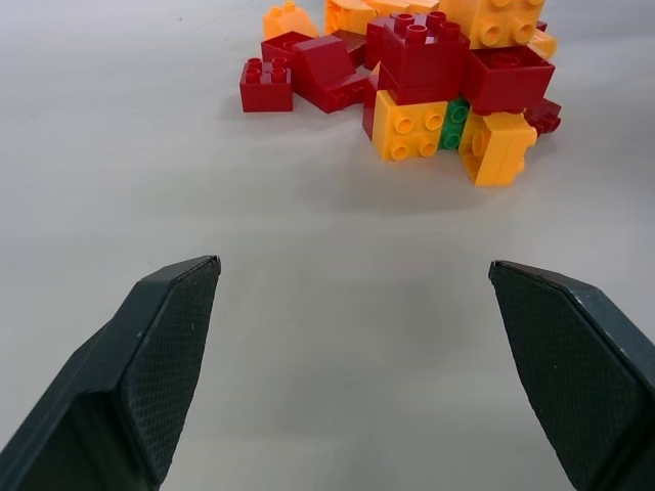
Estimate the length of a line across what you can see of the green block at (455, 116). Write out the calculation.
Real span ≈ 2.7 cm
Edge pixels: (448, 149), (460, 98)
Span in pixels = √((460 − 448)² + (149 − 98)²) = 52 px
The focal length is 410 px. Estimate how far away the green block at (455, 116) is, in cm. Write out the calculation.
Depth = focal length × real span ÷ span in pixels = 410 × 2.7 ÷ 52 = 21.3 cm
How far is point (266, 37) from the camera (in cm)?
29.7
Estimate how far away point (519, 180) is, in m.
0.201
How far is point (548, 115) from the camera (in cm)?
21.3
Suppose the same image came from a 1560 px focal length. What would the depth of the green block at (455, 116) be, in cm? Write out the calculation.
Depth = focal length × real span ÷ span in pixels = 1560 × 2.7 ÷ 52 = 81.0 cm
